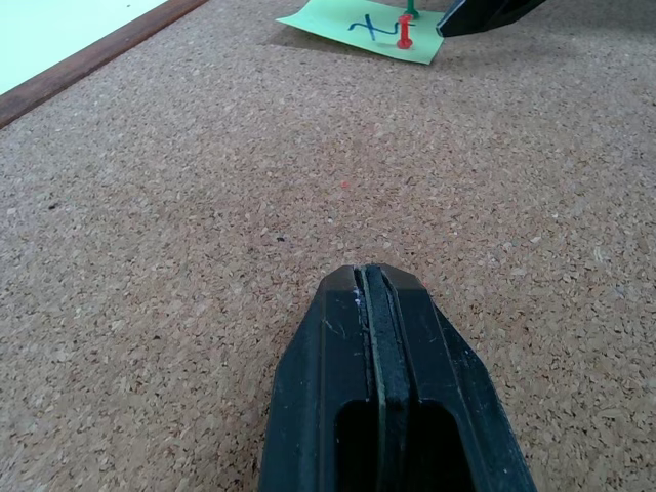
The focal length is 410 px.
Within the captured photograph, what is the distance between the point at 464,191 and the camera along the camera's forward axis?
126mm

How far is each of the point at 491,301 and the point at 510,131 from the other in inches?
2.88

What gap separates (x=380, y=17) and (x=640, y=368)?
0.607 ft

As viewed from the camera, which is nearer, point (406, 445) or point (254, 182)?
point (406, 445)

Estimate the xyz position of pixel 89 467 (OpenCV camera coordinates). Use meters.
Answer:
(-0.050, 0.046, 0.083)

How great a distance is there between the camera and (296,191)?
129mm

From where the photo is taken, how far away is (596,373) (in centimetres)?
9.0

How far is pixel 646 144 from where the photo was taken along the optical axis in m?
0.137

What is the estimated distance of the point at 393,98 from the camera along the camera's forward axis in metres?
0.158

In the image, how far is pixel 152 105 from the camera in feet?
0.535

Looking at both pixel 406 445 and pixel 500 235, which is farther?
pixel 500 235

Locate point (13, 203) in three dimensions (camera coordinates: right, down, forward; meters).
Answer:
(-0.105, -0.015, 0.132)

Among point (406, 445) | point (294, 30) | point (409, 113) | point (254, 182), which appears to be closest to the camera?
point (406, 445)

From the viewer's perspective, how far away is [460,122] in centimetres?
14.7

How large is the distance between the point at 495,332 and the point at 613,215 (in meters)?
0.057

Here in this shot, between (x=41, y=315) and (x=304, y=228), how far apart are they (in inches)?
2.94

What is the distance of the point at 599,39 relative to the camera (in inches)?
7.14

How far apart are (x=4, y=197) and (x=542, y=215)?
0.174 meters

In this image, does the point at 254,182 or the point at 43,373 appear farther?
the point at 254,182

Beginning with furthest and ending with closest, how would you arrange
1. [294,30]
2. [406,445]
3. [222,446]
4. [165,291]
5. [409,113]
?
[294,30], [409,113], [165,291], [222,446], [406,445]

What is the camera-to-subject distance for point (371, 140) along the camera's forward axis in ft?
0.469

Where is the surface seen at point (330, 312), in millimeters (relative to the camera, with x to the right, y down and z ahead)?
(0, 12, 76)

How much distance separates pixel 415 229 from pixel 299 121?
6.5 cm
